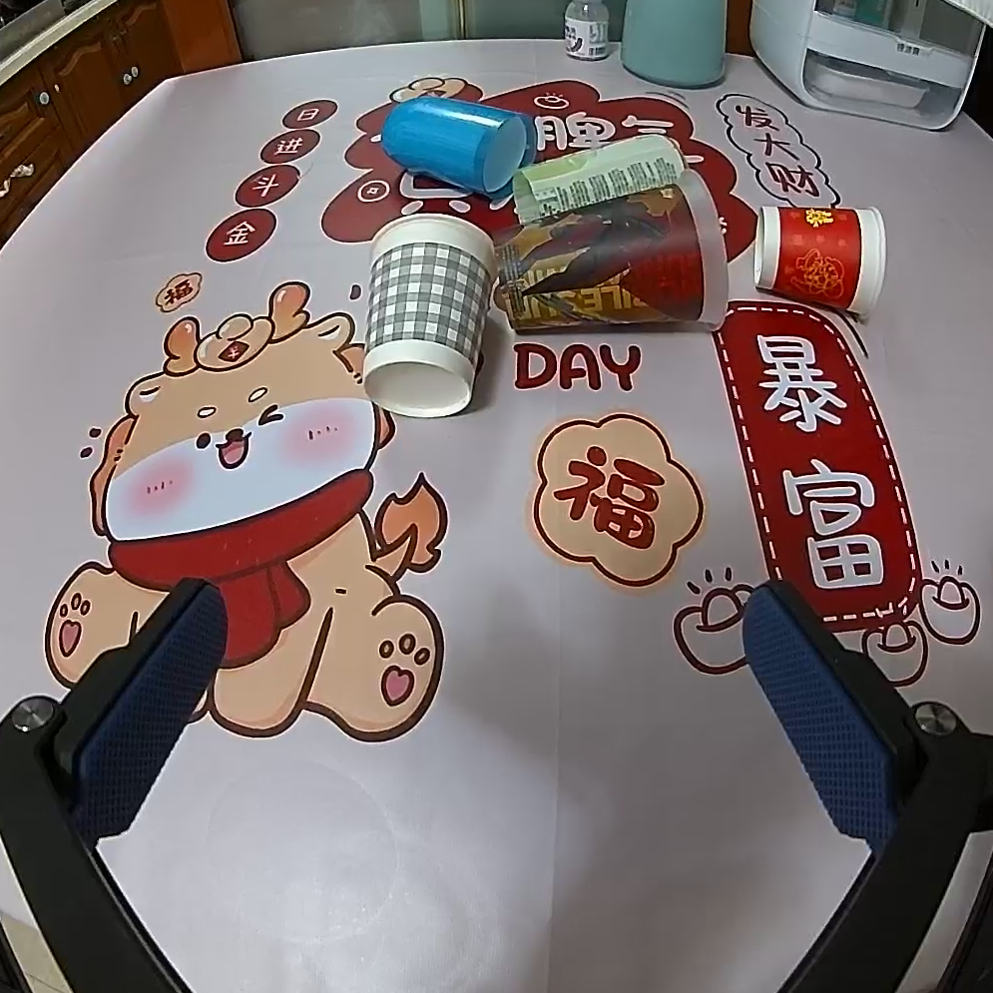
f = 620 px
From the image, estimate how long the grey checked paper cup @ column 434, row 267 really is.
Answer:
I make the grey checked paper cup @ column 434, row 267 about 10.3 cm.
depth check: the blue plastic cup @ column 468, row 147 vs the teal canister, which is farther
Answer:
The more distant is the teal canister.
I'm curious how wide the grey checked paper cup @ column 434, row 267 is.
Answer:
5.7 cm or so.
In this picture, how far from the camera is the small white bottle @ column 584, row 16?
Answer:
It's roughly 56.3 cm from the lens.
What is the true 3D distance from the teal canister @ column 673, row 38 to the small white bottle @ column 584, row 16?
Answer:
Approximately 11.0 cm.
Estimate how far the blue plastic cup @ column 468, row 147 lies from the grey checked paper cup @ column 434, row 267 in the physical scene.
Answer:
Close to 14.8 cm.
